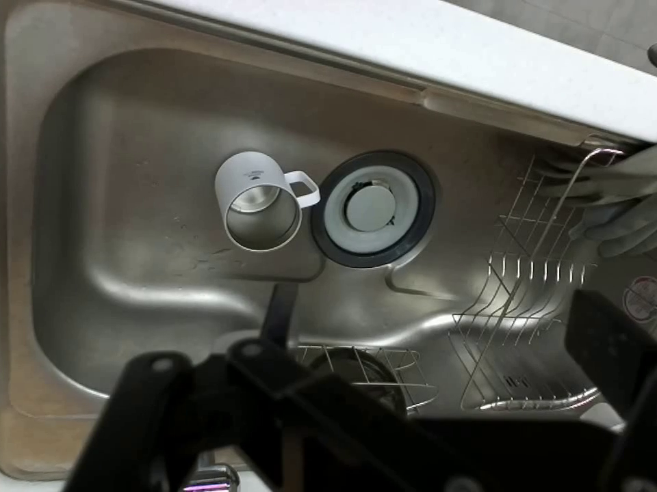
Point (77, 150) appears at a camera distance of 21.1in.
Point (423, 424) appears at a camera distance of 3.6in.
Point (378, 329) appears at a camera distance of 32.1in.
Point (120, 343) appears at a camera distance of 23.4in.
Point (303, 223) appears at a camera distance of 27.1in.
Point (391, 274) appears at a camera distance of 30.3in.
